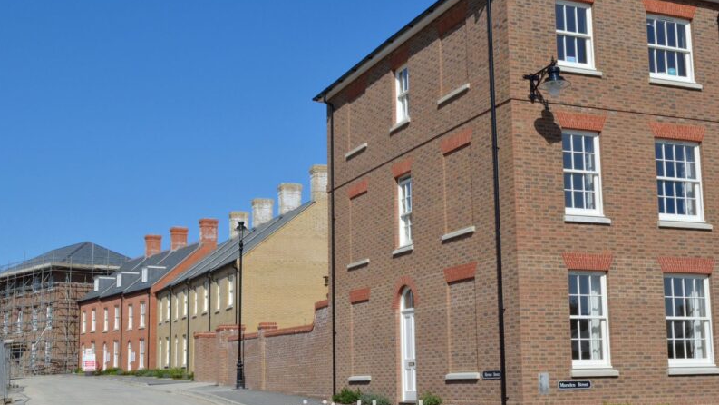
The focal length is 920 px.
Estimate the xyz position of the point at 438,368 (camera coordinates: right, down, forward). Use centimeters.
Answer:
(179, 376, 2093)

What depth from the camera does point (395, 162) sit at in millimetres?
23581

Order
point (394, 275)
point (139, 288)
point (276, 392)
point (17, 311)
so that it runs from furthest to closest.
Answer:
point (17, 311) → point (139, 288) → point (276, 392) → point (394, 275)

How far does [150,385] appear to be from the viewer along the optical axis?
4087 centimetres

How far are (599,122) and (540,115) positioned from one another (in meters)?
1.40

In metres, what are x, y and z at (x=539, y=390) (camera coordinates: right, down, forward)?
(3.49, 3.62, 17.77)

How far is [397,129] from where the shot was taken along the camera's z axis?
23.6 meters

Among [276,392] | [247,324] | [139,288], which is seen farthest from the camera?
[139,288]

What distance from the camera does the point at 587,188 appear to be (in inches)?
762

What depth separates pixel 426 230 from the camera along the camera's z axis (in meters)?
22.0

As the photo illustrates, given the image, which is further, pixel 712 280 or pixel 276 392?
pixel 276 392

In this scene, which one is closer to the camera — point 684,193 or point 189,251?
point 684,193

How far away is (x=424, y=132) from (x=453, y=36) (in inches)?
95.7

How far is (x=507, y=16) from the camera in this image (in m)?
19.0

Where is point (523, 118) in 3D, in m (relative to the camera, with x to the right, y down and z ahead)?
(3.35, -1.71, 18.75)

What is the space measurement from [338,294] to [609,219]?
376 inches

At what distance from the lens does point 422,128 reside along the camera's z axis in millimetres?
22458

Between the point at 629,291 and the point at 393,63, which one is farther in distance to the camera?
the point at 393,63

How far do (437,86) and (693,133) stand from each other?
5897 mm

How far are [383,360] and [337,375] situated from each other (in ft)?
9.76

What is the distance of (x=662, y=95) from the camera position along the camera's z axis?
20143mm

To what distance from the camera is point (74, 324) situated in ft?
247

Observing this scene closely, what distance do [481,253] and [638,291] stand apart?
10.9 ft
